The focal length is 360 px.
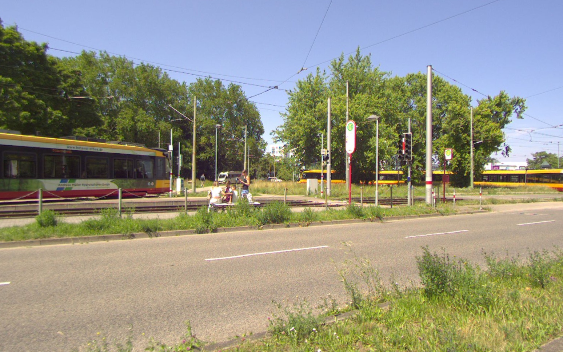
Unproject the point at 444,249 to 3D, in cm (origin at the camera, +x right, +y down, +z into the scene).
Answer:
(344, 150, 781)

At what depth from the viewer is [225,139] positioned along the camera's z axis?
257 ft

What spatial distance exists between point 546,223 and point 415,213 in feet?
14.6

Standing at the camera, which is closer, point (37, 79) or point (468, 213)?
point (468, 213)

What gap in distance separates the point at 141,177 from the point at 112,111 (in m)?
51.0

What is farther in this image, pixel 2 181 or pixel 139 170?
pixel 139 170

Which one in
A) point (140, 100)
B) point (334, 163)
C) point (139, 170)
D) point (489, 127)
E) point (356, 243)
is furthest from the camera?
point (140, 100)

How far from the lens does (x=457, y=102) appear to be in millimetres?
50283

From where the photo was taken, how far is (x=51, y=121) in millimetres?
34554

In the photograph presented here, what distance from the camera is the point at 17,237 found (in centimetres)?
795

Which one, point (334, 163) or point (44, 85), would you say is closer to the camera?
point (44, 85)

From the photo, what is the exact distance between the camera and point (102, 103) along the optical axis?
6754 centimetres

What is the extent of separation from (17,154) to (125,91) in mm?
51049

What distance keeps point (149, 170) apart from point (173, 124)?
174 feet

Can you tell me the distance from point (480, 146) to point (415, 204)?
38264 mm

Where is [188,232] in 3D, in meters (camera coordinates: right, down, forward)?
(-2.62, 1.52, 9.93)

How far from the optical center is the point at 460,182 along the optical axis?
52.7 m

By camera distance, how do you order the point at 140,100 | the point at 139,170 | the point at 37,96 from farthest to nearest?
the point at 140,100, the point at 37,96, the point at 139,170

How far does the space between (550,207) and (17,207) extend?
26789 mm

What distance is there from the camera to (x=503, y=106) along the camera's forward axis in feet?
167

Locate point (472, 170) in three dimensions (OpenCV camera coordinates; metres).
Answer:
(26.85, -0.71, 52.01)

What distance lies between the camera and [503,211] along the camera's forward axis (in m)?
18.1

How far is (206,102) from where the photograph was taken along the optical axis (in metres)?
76.4
